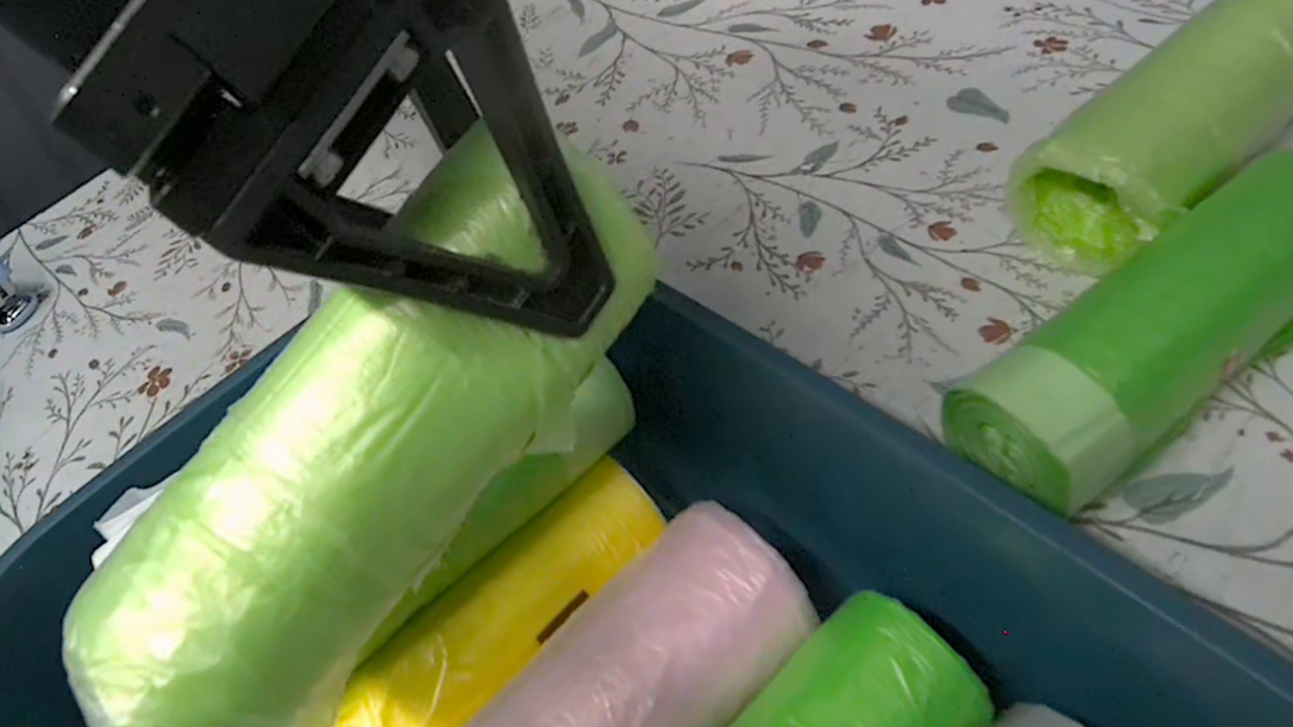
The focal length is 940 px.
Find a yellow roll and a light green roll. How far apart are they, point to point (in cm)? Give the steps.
Yellow roll: pixel (491, 615), depth ≈ 26.9 cm
Light green roll: pixel (315, 483), depth ≈ 17.1 cm
Gap in the image plane ≈ 6.4 cm
Depth gap = 26.9 - 17.1 = 9.8 cm
Distance = sqrt(gap in the image plane^2 + depth gap^2) = sqrt(6.4^2 + 9.8^2) = 11.7 cm
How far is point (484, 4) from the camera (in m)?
0.155
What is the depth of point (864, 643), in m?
0.234
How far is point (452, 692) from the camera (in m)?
0.258
